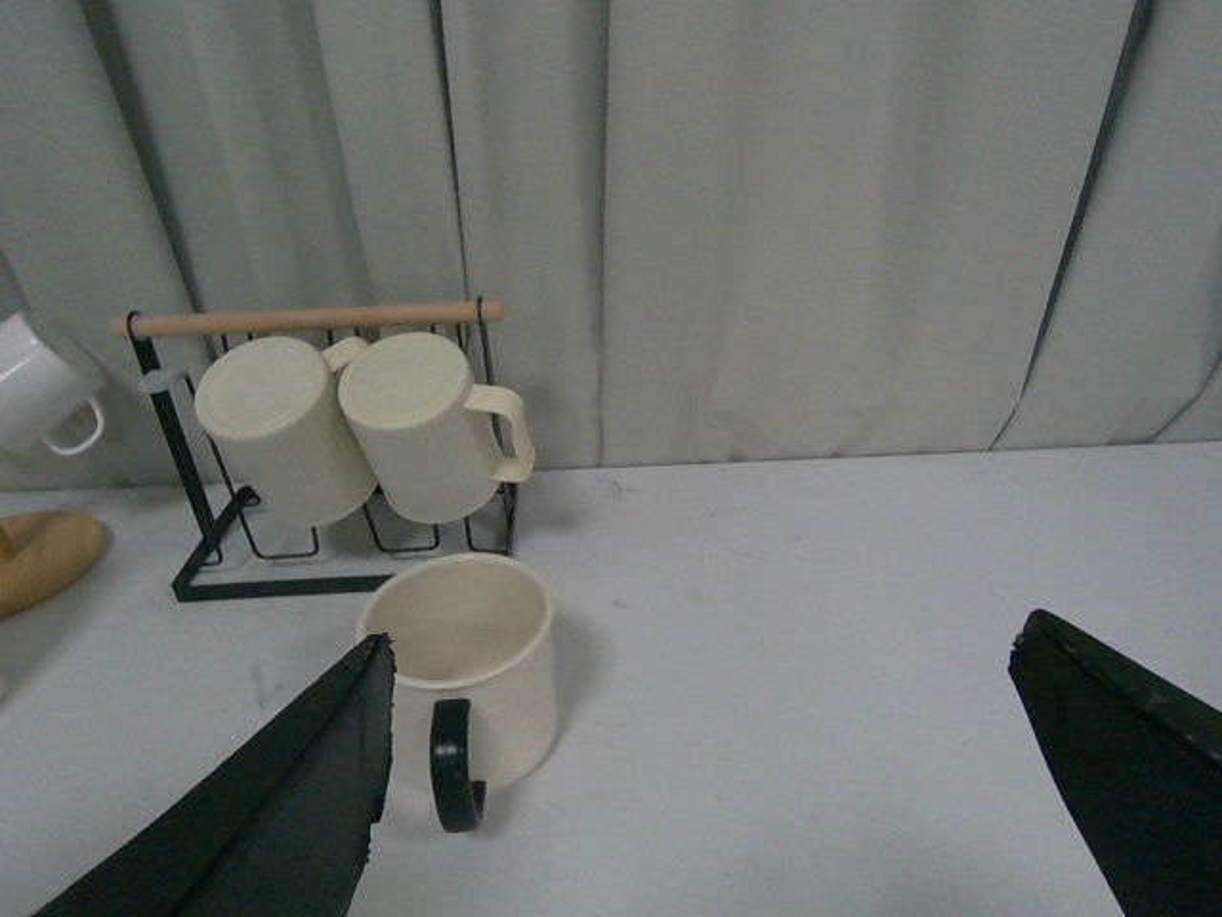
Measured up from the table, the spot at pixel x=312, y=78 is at 31cm.
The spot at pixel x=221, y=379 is 16cm above the table.
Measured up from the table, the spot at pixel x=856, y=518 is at 0cm.
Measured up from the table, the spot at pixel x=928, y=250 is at 19cm.
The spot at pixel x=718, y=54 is 32cm above the table.
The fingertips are 26cm off the table.
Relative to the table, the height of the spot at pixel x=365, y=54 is 32cm.
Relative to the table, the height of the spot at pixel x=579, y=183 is 24cm.
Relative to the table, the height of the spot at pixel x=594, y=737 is 0cm.
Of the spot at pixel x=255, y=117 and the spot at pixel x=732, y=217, the spot at pixel x=732, y=217 is lower.
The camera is 33cm above the table.
